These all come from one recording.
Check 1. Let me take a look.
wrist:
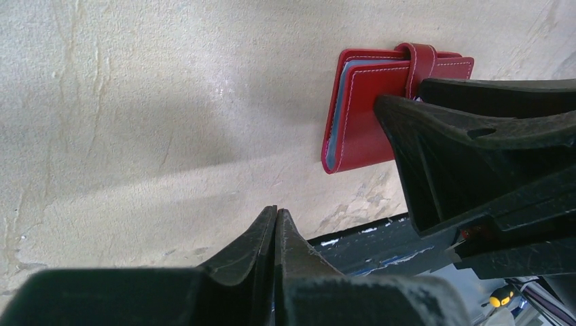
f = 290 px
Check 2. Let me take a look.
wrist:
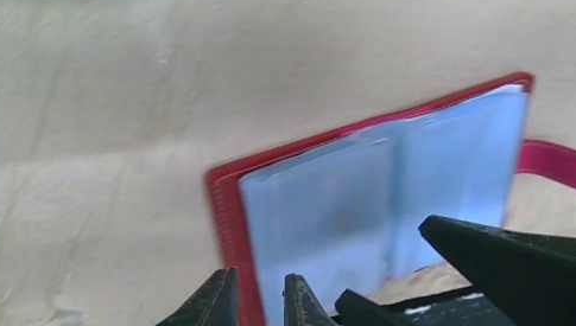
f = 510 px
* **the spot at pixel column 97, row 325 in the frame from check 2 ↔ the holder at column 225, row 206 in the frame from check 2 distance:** 0.075 metres.
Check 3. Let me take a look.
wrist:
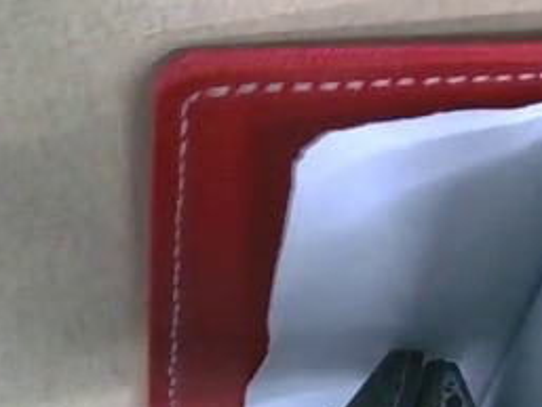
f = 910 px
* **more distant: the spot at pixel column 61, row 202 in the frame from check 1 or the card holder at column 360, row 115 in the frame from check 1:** The card holder at column 360, row 115 in the frame from check 1.
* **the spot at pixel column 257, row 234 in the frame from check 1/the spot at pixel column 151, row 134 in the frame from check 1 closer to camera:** The spot at pixel column 257, row 234 in the frame from check 1.
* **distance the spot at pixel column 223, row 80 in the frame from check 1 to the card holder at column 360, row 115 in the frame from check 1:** 0.085 metres.
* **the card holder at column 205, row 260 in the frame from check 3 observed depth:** 0.118 metres.
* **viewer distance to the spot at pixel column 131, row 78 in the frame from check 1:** 0.126 metres.
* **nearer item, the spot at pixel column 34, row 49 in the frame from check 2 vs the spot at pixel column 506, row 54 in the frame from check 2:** The spot at pixel column 34, row 49 in the frame from check 2.
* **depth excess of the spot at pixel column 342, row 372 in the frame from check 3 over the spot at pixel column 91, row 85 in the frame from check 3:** 0.049 metres.
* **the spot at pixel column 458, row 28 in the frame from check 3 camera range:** 0.108 metres.
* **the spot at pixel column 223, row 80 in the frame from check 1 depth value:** 0.145 metres.
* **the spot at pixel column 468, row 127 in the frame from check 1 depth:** 0.112 metres.
